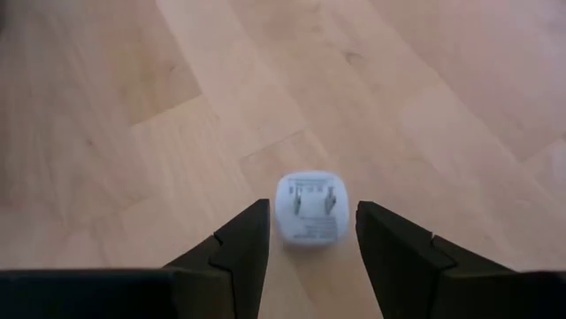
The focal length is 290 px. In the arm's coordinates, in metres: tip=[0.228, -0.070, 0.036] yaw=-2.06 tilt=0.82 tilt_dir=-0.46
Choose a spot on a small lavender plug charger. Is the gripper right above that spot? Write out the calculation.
Small lavender plug charger: pixel (306, 208)
Going straight down, the gripper lands at: (312, 210)
Offset right in the image ~ -0.003 m
Offset up in the image ~ 0.001 m
Image right, in the arm's axes = (cos(yaw), sin(yaw)) = (cos(-2.06), sin(-2.06)) = (-0.470, -0.883)
Image up, in the arm's axes = (-sin(yaw), cos(yaw)) = (0.883, -0.470)
Move = offset right * image right + offset up * image up = -0.003 * (-0.470, -0.883) + 0.001 * (0.883, -0.470) = (0.002, 0.002) m
New position = tip + move = (0.228, -0.070) + (0.002, 0.002) = (0.230, -0.068) m
Distance to move = sqrt(0.002**2 + 0.002**2) = 0.003 m
Lined up (within 0.02 m)? 0.003 < 0.02, so yes
